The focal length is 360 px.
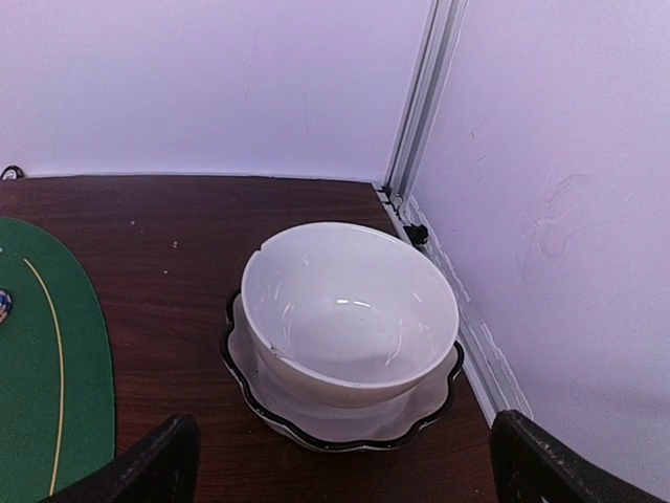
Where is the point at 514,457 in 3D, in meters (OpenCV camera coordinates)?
(0.049, 0.058, 0.080)

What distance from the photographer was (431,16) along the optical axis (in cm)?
34.7

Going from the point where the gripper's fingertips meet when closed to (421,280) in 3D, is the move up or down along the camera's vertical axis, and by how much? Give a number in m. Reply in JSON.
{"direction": "up", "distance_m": 0.036}

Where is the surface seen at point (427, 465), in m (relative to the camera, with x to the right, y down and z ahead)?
(0.053, 0.130, 0.183)

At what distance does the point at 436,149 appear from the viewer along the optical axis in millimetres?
409

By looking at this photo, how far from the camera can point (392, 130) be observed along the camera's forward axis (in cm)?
44.1

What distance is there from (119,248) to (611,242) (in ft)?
1.25

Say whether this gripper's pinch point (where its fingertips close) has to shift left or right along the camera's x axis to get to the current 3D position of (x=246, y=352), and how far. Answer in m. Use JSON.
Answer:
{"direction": "left", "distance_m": 0.052}

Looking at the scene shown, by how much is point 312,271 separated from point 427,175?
10.55 inches

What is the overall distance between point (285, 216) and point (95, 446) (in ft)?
0.88

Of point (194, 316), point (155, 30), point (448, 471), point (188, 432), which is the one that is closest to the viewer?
point (188, 432)

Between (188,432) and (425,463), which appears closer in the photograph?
(188,432)

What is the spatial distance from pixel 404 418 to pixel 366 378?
0.121ft

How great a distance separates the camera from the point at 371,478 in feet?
0.57

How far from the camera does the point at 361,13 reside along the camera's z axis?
0.34m

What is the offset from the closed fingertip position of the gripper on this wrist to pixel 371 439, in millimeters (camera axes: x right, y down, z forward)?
(14, 42, 71)

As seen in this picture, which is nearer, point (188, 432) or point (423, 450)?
point (188, 432)

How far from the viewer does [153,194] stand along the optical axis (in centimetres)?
34.7

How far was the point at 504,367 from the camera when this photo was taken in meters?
0.28

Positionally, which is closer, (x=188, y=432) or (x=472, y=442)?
(x=188, y=432)

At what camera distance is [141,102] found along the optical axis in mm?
348

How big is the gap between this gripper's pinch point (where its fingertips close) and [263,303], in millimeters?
107

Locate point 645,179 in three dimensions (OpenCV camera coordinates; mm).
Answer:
(180, -41, 153)

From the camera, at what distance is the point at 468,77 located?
334 mm

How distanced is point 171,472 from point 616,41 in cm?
31.2

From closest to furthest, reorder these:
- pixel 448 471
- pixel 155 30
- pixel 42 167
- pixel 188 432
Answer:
pixel 188 432 < pixel 448 471 < pixel 155 30 < pixel 42 167

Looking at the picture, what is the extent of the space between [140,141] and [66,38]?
16.6 centimetres
